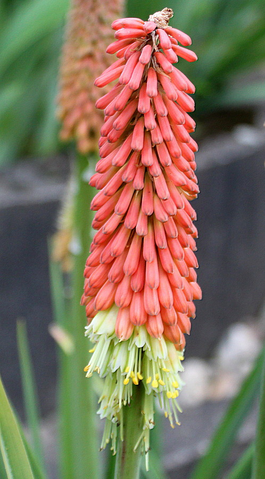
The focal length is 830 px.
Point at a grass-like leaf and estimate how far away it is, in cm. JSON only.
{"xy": [29, 391], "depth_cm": 52.3}
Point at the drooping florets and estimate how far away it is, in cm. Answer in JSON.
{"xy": [142, 220], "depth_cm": 34.2}
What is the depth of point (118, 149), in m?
0.345
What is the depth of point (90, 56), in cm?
52.6
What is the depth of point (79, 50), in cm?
52.0
